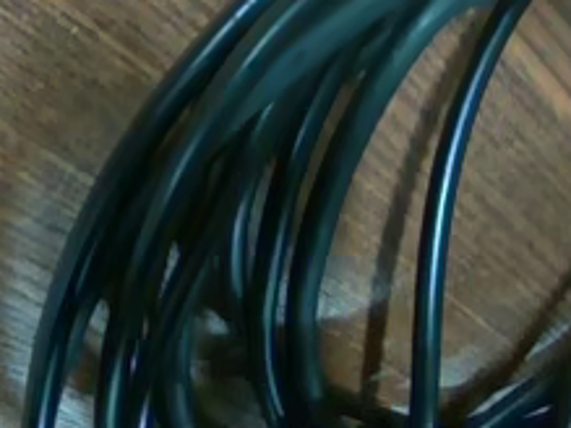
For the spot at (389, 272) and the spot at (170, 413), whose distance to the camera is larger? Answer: The spot at (389, 272).
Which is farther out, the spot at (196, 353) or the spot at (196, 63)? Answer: The spot at (196, 353).
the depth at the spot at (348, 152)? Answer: 10.3 centimeters.
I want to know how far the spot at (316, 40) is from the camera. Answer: 8.7 centimeters.
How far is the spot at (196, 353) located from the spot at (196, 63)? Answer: 4.4 centimeters.
